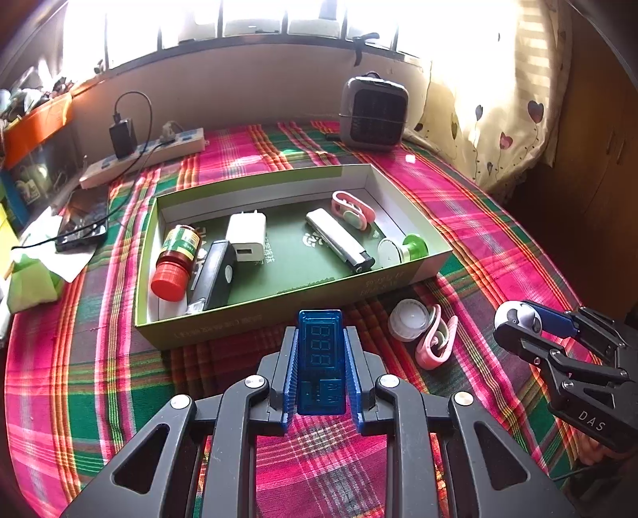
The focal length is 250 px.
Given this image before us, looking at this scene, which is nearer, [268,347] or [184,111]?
[268,347]

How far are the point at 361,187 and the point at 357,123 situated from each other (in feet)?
0.512

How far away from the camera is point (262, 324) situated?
0.511 ft

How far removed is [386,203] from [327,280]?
123 mm

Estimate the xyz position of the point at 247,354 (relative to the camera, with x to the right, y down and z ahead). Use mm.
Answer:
(-46, 54, 148)

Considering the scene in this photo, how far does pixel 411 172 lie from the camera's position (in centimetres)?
35.5

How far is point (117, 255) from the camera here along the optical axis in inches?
7.38

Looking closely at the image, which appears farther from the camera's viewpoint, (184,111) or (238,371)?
(184,111)

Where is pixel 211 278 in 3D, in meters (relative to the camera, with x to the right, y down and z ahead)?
(-0.070, 0.005, 0.150)

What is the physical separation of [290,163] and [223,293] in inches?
9.48

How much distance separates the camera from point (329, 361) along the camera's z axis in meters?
0.107

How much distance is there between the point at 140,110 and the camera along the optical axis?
345 mm

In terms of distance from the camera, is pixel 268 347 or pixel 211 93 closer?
pixel 268 347

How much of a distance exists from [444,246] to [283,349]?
163 mm

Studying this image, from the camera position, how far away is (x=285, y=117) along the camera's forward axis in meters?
0.484

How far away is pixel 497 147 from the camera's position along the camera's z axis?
0.447 metres

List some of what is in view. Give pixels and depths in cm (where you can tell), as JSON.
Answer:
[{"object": "box", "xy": [278, 307], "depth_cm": 14.7}, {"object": "phone", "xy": [80, 222]}, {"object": "blue meter", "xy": [319, 360], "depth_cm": 10.7}]

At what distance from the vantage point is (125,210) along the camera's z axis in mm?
234
